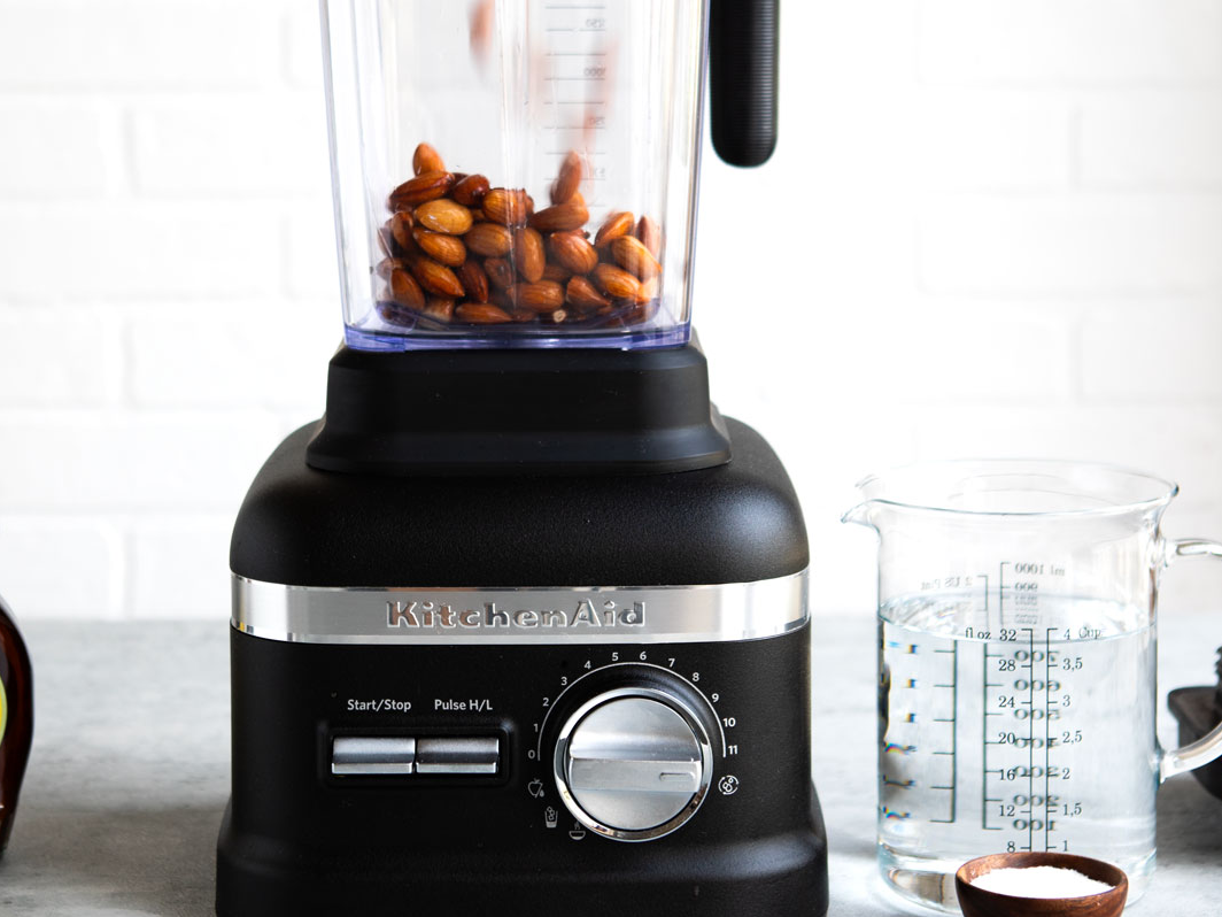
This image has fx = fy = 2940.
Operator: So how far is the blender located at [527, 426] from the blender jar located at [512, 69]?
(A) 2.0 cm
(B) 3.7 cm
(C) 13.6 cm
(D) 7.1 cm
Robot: C
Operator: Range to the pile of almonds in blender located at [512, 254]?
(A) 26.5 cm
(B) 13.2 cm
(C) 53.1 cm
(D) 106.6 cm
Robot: D
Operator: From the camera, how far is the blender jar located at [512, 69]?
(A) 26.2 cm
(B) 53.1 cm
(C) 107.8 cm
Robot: C
